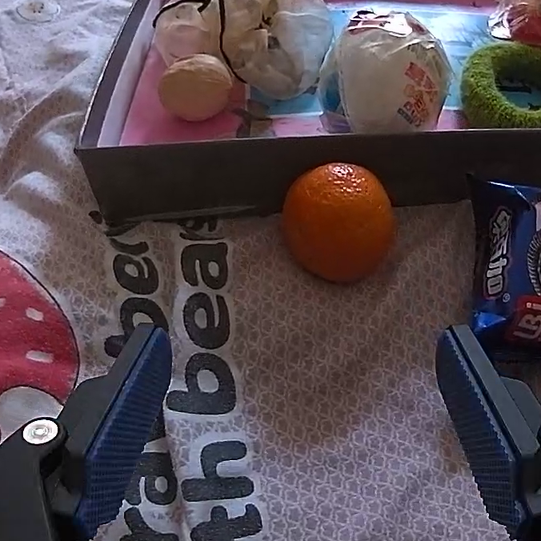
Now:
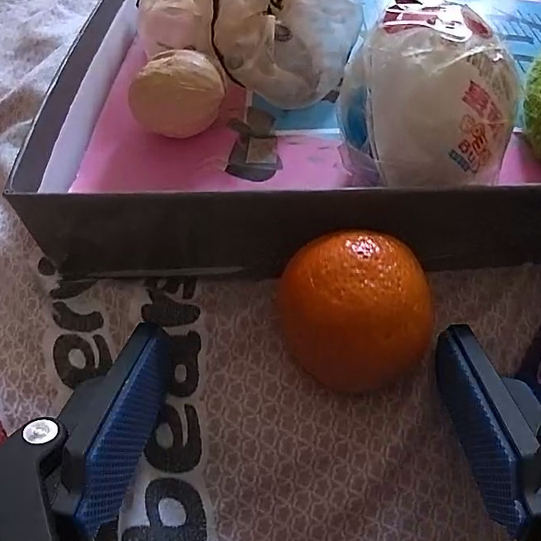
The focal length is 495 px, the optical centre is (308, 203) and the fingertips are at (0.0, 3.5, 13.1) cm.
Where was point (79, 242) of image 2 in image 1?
[126, 195]
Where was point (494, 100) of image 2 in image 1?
[428, 75]
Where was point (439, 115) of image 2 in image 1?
[389, 86]
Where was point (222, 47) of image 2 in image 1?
[228, 52]
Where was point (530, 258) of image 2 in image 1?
[467, 196]
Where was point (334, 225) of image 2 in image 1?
[320, 163]
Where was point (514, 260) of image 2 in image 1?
[454, 198]
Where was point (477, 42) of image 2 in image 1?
[415, 36]
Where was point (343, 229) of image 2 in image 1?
[327, 166]
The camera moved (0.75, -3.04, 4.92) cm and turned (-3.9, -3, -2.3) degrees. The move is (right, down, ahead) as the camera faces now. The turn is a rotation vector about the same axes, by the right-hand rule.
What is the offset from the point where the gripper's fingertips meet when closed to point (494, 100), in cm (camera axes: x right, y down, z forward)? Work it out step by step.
Match in image 1: (428, 75)
Lens distortion: large, but it has little effect on this depth
Without the rotation = (428, 75) rotated by (3.9, 3, 2.3) degrees = (464, 42)
Disparity in y = 42 - 100 = -58 px
Pixels from centre = 42 - 203 = -161 px
Depth = (focal length * move down - pixels from centre * move ahead) / disparity = (495 * (-3.04) - (-161) * 4.92) / (-58) = (-1504.8 - (-792.12)) / (-58) = -712.68 / (-58) = 12.3 cm
Right of the camera ~ 4.9 cm
Down from the camera ~ -2.7 cm
From the fingertips = (right, down, depth) - fingertips = (4.9, -2.7, 12.3) - (0.0, 3.5, 13.1) = (4.9, -6.2, -0.8) cm
Between the fingers? no
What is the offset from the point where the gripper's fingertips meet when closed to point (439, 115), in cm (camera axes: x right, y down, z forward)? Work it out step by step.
Match in image 1: (389, 86)
Lens distortion: small
Without the rotation = (389, 86) rotated by (3.9, 3, 2.3) degrees = (423, 52)
Disparity in y = 52 - 115 = -63 px
Pixels from centre = 52 - 203 = -151 px
Depth = (focal length * move down - pixels from centre * move ahead) / disparity = (495 * (-3.04) - (-151) * 4.92) / (-63) = (-1504.8 - (-742.92)) / (-63) = -761.88 / (-63) = 12.1 cm
Right of the camera = (x - centre x) * depth / focal length = (439 - 308) * 12.1 / 495 = 3.2 cm
Down from the camera = (y - centre y) * depth / focal length = (115 - 203) * 12.1 / 495 = -2.2 cm
From the fingertips = (right, down, depth) - fingertips = (3.2, -2.2, 12.1) - (0.0, 3.5, 13.1) = (3.2, -5.7, -1.0) cm
Between the fingers? no
